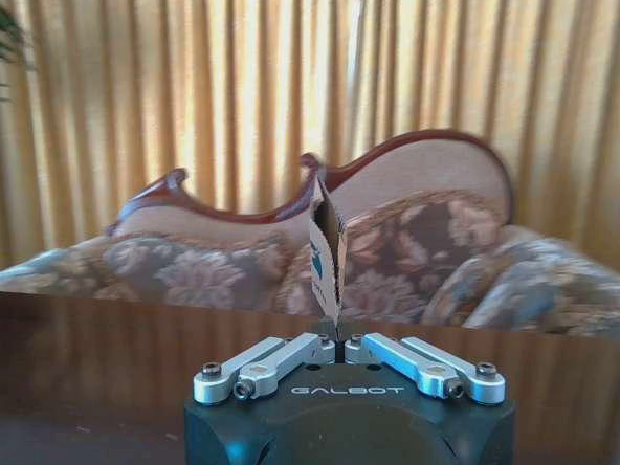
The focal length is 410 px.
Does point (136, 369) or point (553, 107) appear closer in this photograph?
point (136, 369)

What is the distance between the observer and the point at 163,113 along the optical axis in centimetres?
222.0

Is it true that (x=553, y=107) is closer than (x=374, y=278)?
No

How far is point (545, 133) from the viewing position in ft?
6.58

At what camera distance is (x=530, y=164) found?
6.712 feet

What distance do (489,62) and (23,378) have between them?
219.7cm

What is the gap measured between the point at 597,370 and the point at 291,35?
201.2 centimetres

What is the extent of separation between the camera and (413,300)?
1.35 m

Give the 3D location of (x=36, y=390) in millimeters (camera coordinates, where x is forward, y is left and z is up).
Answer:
(353, 237, -137)

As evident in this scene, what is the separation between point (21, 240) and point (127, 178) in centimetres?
77.1

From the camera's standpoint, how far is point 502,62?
198.0cm

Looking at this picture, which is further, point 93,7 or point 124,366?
point 93,7

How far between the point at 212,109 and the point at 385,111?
0.92m

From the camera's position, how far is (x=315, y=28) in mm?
2008

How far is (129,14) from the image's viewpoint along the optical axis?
2.11m

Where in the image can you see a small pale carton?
(328,257)

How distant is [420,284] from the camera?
1.35 m

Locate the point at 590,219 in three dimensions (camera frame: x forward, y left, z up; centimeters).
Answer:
(205.3, -142.9, 6.7)
